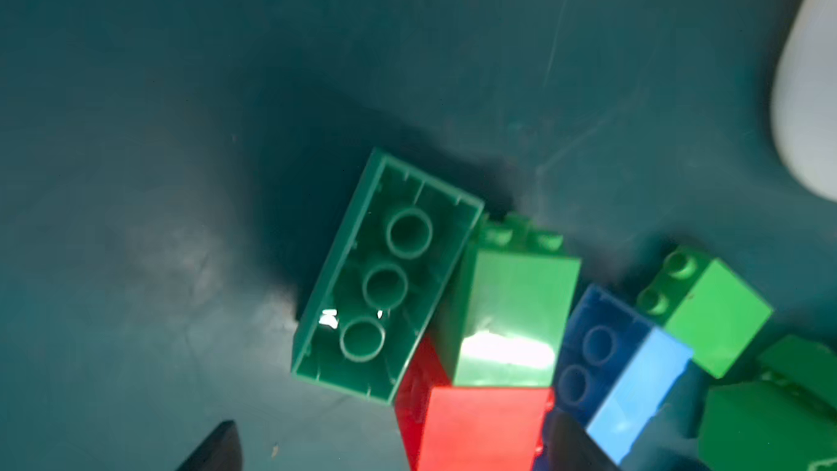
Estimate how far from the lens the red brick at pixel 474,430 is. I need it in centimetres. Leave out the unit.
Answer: 12.0
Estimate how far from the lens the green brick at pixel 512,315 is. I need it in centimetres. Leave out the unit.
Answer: 11.5
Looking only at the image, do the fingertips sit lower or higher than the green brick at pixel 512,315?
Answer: lower
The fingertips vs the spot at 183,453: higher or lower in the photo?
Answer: higher
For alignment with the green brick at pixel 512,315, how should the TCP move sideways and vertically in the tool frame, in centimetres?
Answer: right 3.4, up 0.9
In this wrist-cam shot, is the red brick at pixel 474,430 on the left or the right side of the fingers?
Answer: right
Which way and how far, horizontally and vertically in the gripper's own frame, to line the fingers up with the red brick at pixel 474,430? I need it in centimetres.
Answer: right 2.5, down 2.3
